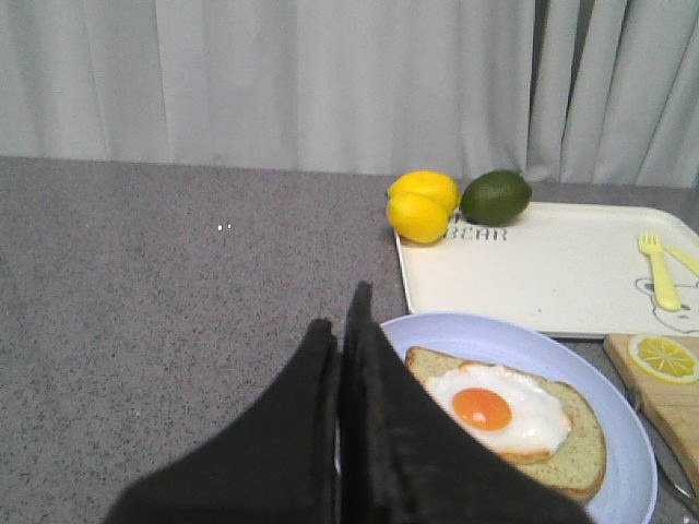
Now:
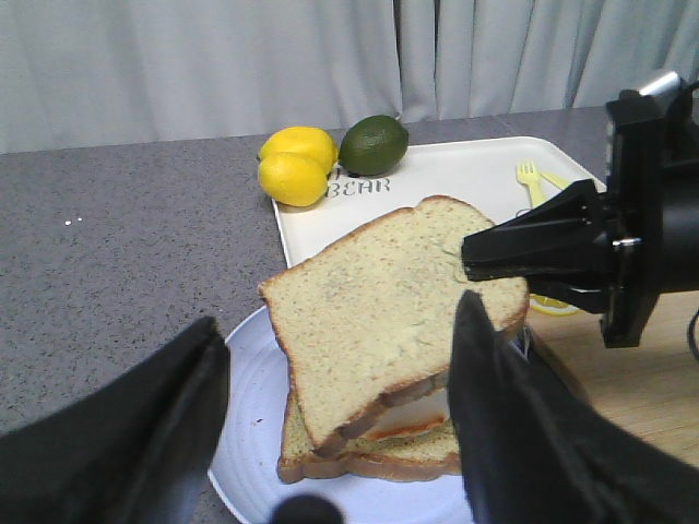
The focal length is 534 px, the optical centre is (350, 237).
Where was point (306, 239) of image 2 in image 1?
[423, 273]
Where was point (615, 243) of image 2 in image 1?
out of view
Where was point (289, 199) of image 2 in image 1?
[412, 234]
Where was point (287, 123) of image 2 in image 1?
[413, 167]
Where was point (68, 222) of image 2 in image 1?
[220, 227]
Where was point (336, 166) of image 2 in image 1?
[456, 211]
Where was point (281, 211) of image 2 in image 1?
[402, 244]
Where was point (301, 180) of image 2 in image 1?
[425, 219]
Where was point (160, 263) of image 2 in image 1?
[292, 273]
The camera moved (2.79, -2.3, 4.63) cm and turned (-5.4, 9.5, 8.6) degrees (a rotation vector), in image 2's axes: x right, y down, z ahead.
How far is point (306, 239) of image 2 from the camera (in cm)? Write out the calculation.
Same point in image 1: (423, 273)
Lens distortion: small
With the camera's turn undone = (423, 273) rotated by (5.4, -9.5, -8.6) degrees = (335, 218)
Disparity in x = 335 - 306 = 29 px
Pixels from centre = 335 - 350 = -15 px
Depth = (focal length * move right - pixels from centre * move ahead) / disparity = (534 * 2.79 - (-15) * 4.63) / 29 = (1489.86 - (-69.45)) / 29 = 1559.31 / 29 = 53.8 cm
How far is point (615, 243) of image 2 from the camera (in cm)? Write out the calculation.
Same point in image 1: out of view, so can't triangulate
Depth by eye ~ 25.9 cm
